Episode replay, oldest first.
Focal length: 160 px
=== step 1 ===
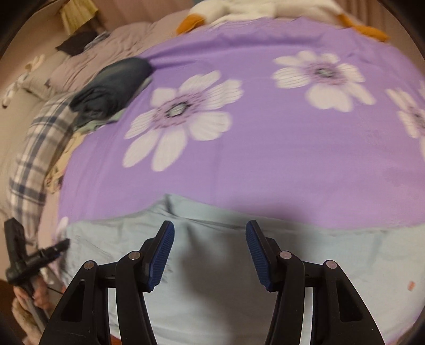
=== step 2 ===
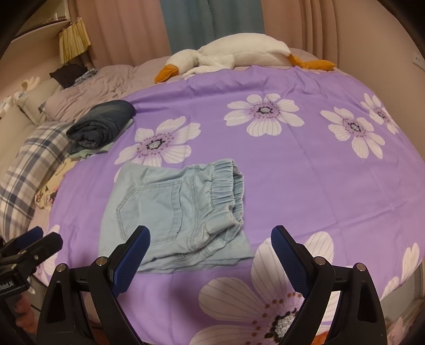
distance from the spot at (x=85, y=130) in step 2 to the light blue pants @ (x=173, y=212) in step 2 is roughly 43.5 centimeters
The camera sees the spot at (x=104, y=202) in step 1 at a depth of 24.4 centimeters.
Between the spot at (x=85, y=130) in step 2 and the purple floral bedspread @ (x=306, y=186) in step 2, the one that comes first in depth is the purple floral bedspread @ (x=306, y=186) in step 2.
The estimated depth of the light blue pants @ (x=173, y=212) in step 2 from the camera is 24.4 centimeters.
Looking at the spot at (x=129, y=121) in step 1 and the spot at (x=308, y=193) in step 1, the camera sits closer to the spot at (x=308, y=193) in step 1.
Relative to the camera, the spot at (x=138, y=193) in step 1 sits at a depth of 23.0 centimeters.
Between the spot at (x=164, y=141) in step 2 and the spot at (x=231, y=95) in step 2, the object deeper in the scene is the spot at (x=231, y=95) in step 2.
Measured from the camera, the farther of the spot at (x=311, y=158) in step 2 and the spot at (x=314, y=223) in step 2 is the spot at (x=311, y=158) in step 2.
